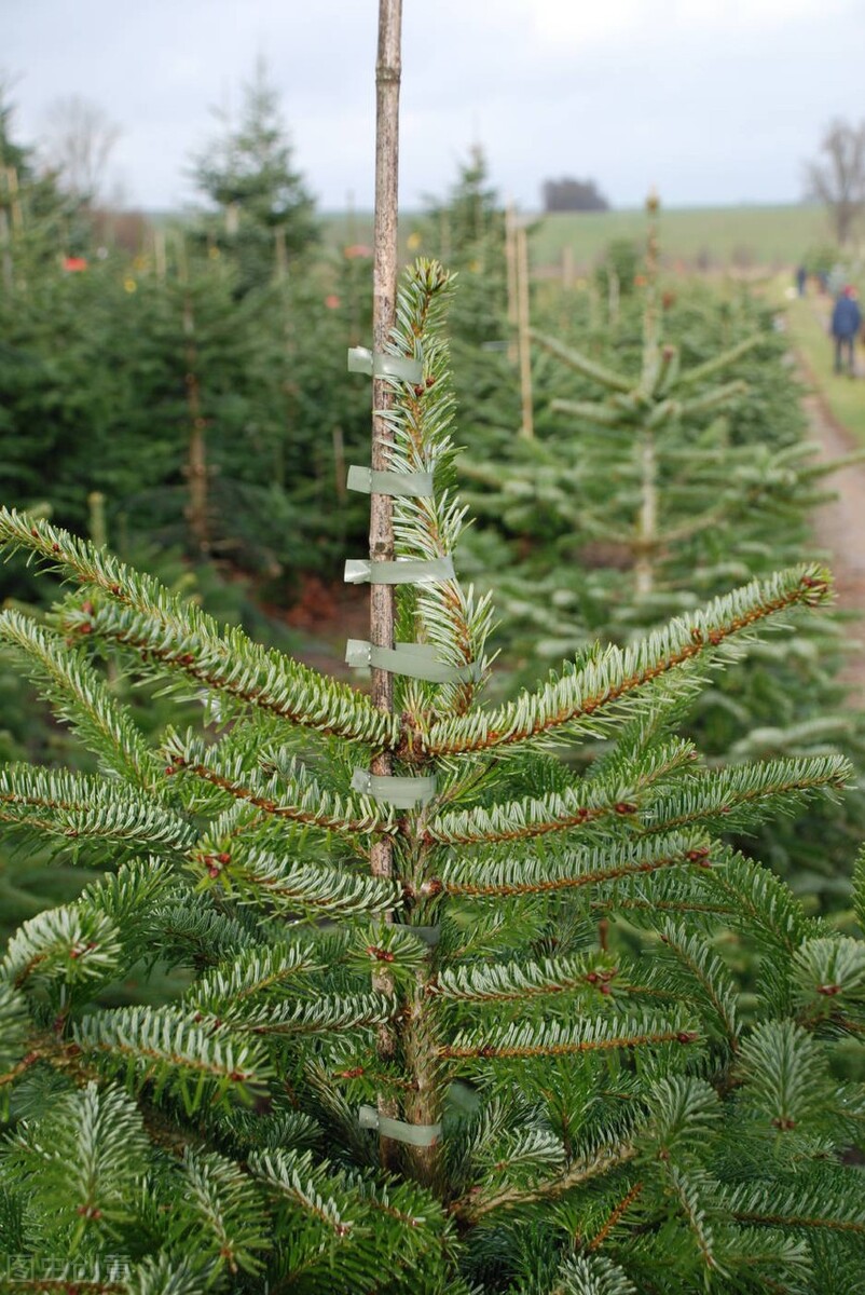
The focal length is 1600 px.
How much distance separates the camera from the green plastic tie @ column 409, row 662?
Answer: 1.070 m
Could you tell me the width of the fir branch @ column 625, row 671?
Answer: 0.044 m
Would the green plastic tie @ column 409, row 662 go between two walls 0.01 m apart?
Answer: no
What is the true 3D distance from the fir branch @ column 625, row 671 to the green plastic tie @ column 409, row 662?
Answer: 0.143 m
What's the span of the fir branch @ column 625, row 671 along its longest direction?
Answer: 0.289 m
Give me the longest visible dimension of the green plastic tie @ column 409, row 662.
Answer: 0.090 m
